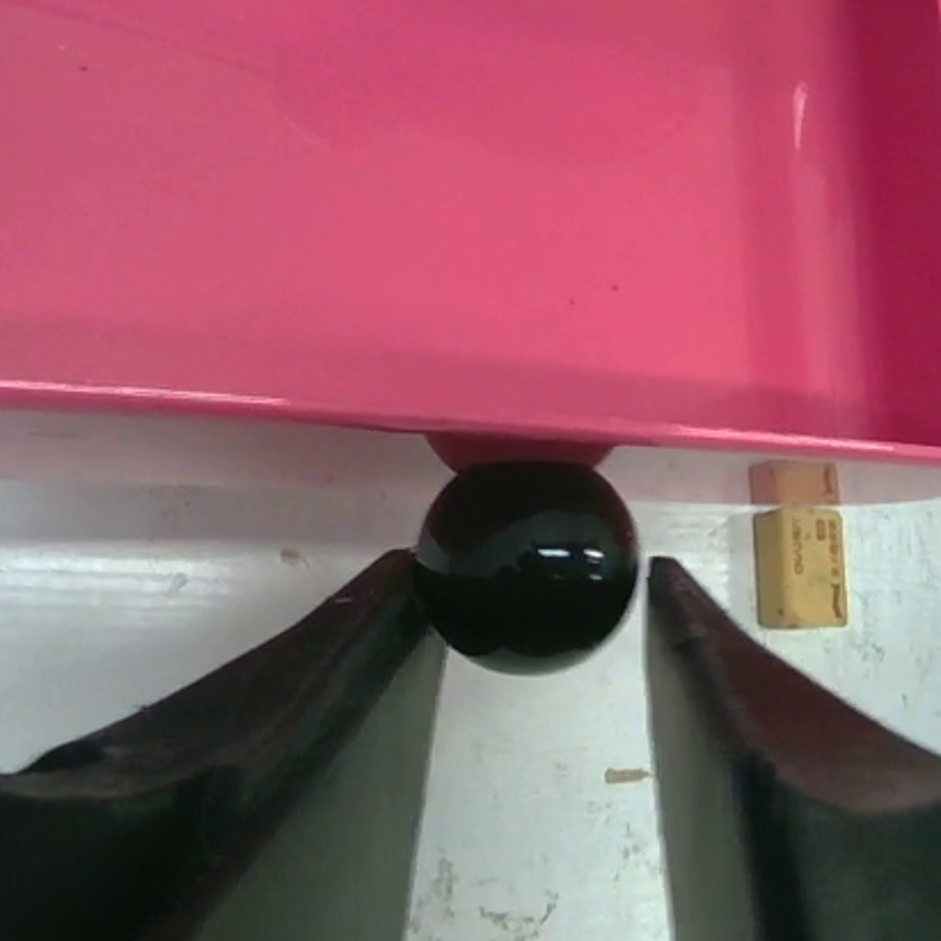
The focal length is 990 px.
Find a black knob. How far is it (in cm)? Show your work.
Location: (523, 552)
Opposite edges: (417, 567), (635, 567)
Apparent size = 635 − 417 = 218 px
Physical size ≈ 3.0 cm
Depth = focal length × physical size / apparent size = 990 × 3.0 / 218 = 13.6 cm
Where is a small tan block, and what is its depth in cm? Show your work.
Location: (800, 530)
Opposite edges: (755, 570), (844, 565)
Apparent size = √((844 − 755)² + (570 − 565)²) = 89 px
Physical size ≈ 2.4 cm
Depth = focal length × physical size / apparent size = 990 × 2.4 / 89 = 26.7 cm
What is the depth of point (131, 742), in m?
0.077
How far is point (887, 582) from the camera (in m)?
0.294
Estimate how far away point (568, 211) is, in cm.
18.2
